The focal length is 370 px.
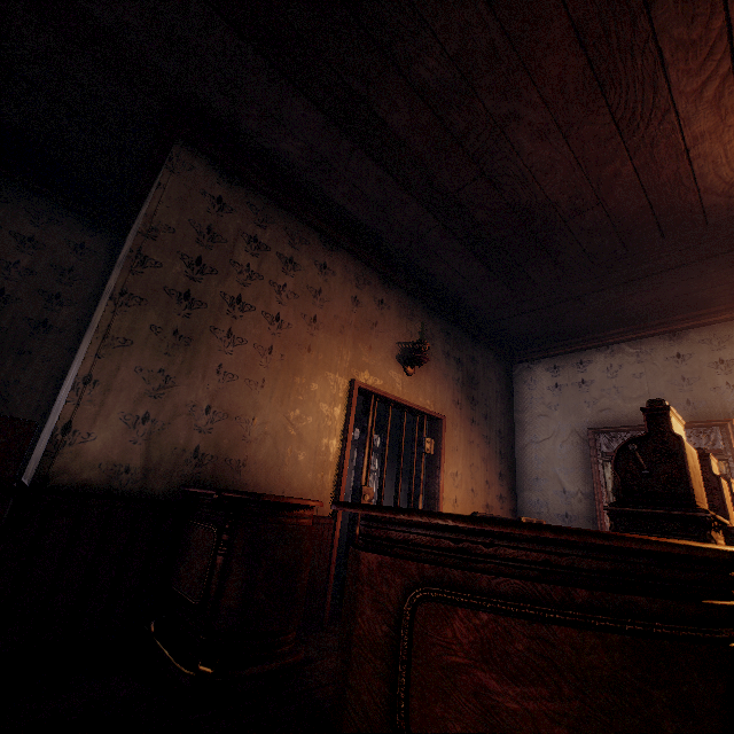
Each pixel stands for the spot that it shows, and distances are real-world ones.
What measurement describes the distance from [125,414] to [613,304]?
574 centimetres

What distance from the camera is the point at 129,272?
2.68 m

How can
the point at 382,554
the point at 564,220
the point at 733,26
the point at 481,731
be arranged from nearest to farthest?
the point at 481,731
the point at 382,554
the point at 733,26
the point at 564,220

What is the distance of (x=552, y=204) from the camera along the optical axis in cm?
361

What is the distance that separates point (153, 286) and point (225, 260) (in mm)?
667

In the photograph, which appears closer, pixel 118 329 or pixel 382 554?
pixel 382 554

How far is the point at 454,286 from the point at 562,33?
288cm

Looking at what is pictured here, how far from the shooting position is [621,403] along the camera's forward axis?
532 cm

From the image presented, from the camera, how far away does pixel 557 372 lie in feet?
20.1

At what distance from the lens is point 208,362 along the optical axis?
2.95 meters

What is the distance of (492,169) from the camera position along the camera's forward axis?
3.32 m

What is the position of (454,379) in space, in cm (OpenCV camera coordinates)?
(128, 18, 538)

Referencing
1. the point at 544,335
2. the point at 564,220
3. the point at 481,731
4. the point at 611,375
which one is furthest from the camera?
the point at 544,335

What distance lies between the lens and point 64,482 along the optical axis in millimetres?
2223

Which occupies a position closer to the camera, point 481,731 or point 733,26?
point 481,731

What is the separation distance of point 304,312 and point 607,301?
4097mm

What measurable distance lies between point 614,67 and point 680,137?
0.89 m

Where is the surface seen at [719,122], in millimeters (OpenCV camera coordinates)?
(2639, -1832, 2746)

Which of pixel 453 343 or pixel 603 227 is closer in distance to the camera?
pixel 603 227

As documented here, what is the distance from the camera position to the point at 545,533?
1043 mm

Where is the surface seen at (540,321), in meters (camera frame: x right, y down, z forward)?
(2.68, -0.70, 5.65)

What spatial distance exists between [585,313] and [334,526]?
4.55m

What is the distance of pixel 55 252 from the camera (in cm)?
402
